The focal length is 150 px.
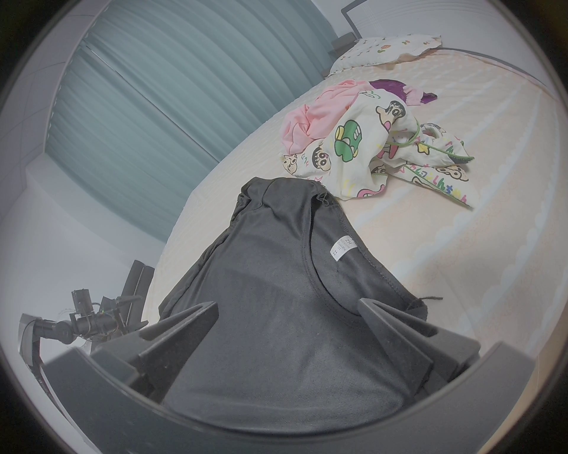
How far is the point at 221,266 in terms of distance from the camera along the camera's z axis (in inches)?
12.05

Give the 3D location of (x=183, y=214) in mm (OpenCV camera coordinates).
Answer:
(-735, -95, 999)

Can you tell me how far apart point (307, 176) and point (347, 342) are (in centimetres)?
24.7

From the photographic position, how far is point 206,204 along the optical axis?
662mm

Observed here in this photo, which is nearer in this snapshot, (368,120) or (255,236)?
(368,120)

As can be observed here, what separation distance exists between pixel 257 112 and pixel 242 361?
5.393 feet

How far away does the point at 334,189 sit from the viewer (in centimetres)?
19.9

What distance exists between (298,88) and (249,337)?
1.717 m

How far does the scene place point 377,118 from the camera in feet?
0.408

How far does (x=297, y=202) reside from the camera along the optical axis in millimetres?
248

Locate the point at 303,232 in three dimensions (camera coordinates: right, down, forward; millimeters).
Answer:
(29, 7, 219)

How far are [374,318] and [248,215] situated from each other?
11.97 inches

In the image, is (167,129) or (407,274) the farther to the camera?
(167,129)

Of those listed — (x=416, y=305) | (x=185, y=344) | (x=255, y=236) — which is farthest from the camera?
(x=255, y=236)

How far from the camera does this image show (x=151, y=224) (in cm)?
182.0

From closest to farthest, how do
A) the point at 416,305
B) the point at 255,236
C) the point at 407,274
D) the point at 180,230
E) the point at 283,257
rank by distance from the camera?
the point at 416,305
the point at 407,274
the point at 283,257
the point at 255,236
the point at 180,230

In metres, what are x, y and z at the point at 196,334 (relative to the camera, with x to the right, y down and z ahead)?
(-0.046, 0.056, 0.063)

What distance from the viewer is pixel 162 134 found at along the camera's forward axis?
3.680 feet

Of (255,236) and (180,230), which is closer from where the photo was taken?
(255,236)

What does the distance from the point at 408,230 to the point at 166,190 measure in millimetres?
2137

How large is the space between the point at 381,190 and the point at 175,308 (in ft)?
1.762

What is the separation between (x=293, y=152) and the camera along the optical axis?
0.271 m

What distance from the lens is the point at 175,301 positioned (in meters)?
0.364
